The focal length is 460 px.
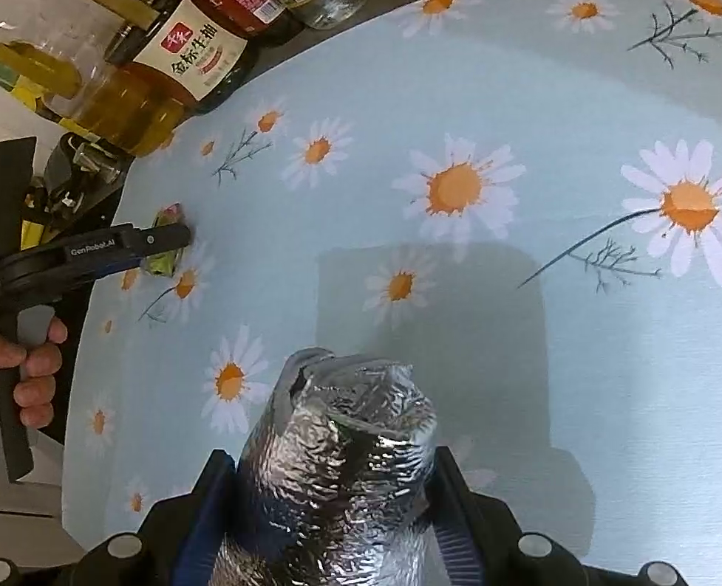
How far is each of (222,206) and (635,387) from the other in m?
0.282

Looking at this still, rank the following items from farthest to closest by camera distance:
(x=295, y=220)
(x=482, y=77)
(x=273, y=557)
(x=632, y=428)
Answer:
(x=295, y=220) > (x=482, y=77) > (x=632, y=428) > (x=273, y=557)

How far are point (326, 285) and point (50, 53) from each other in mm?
367

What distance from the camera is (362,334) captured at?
206 mm

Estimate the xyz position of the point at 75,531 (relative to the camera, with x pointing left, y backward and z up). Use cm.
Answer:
(26.8, -32.0, -21.9)

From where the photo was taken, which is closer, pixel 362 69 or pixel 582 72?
pixel 582 72

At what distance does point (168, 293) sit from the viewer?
12.63 inches

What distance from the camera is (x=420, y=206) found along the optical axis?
0.212m

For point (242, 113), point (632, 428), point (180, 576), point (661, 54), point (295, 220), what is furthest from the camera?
point (242, 113)

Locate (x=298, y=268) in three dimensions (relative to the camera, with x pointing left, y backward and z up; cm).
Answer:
(3.4, -24.6, 1.4)

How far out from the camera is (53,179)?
0.603 m

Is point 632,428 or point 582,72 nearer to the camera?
point 632,428

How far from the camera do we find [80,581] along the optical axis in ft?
0.175

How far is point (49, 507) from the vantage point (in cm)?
71.0

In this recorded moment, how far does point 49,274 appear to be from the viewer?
213mm

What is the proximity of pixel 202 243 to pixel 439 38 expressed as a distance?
214 millimetres

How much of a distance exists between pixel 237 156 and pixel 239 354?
161 millimetres

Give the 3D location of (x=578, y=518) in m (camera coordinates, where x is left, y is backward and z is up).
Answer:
(-0.076, -0.129, -0.074)

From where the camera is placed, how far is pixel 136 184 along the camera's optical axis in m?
0.439

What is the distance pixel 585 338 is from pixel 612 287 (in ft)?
0.071

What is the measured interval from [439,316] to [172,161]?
1.094 ft

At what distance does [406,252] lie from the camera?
208 mm

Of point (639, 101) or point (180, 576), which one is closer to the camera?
point (180, 576)
